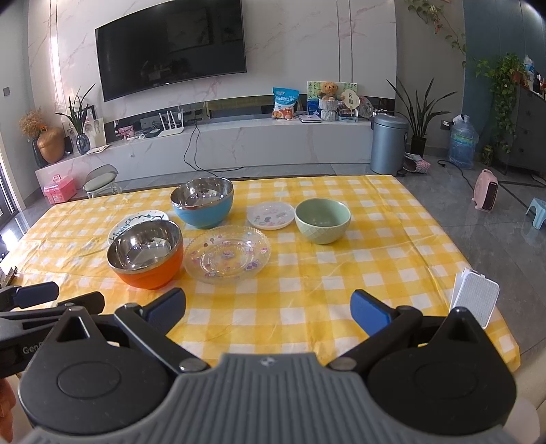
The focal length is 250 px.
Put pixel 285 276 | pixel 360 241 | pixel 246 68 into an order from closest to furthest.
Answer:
1. pixel 285 276
2. pixel 360 241
3. pixel 246 68

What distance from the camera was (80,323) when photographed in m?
0.069

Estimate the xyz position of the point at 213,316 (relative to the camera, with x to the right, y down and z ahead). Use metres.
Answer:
(-0.078, 0.119, 0.336)

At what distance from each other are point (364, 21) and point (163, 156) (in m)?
1.915

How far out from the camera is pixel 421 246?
0.422m

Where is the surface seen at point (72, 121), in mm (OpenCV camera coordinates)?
(-1752, -973, 1626)

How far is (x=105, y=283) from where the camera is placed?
0.389 meters

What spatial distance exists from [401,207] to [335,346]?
389 mm

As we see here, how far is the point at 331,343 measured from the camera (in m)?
0.289

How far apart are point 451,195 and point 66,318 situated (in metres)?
1.904

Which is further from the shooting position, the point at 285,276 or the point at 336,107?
the point at 336,107

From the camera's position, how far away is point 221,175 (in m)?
1.776

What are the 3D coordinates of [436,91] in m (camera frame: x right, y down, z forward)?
(1.484, -1.225, 1.651)

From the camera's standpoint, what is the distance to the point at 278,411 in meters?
0.041

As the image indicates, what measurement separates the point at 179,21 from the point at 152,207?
5.512 ft

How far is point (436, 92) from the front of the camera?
1657 mm

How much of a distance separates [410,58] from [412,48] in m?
0.099

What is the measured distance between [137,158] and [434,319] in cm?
212.0

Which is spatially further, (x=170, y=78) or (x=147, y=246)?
(x=170, y=78)

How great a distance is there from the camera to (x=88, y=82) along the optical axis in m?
1.555

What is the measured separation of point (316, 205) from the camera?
1.558 ft

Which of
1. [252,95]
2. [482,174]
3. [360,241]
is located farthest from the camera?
[252,95]

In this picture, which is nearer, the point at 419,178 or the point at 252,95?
the point at 419,178
